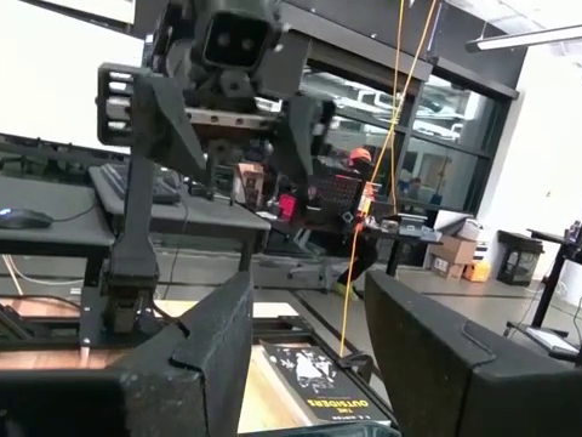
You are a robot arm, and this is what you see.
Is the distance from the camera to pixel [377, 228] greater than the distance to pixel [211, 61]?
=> yes
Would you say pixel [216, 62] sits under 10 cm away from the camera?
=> no
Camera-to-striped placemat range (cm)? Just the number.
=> not in the image
